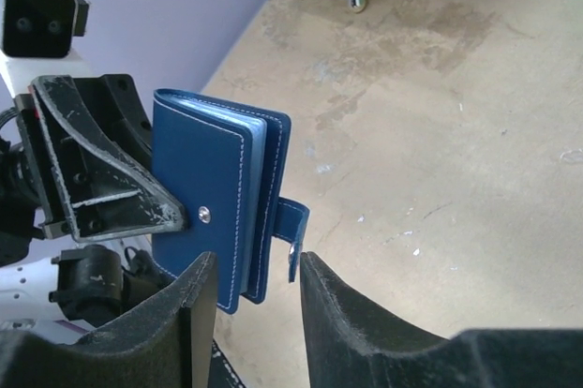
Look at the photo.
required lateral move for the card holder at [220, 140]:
left
